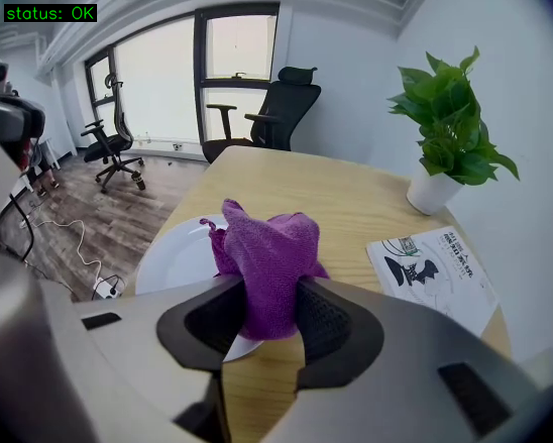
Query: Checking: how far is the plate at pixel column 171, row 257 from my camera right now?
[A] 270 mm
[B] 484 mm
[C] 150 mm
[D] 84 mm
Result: C
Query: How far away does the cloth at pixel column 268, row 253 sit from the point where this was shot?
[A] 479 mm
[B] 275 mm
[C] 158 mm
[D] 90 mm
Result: D
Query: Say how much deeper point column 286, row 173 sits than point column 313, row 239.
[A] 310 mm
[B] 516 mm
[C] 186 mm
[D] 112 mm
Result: C
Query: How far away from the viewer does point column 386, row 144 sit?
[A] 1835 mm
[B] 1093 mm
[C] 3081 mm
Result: B
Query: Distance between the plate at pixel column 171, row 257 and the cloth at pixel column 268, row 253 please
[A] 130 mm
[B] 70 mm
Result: A
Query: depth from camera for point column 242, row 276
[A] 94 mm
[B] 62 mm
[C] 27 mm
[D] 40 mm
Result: A
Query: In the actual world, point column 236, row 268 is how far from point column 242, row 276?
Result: 7 mm
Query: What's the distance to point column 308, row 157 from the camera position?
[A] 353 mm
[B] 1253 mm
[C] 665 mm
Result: A
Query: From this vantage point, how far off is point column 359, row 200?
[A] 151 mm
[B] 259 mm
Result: B
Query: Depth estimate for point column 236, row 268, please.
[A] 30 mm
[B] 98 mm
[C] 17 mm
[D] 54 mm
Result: B
